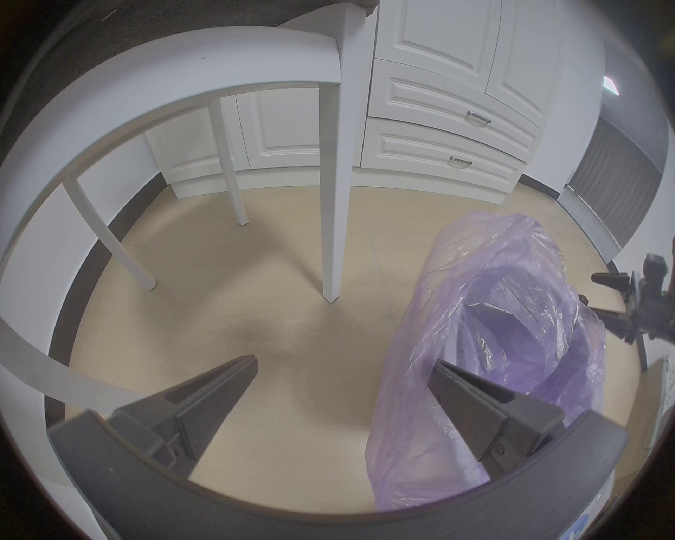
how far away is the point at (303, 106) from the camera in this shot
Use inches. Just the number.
16.7
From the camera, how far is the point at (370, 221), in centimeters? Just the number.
54.6
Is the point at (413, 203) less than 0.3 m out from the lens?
No
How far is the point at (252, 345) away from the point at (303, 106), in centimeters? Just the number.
64.5
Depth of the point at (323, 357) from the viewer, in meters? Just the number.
0.308
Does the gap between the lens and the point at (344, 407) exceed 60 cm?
No
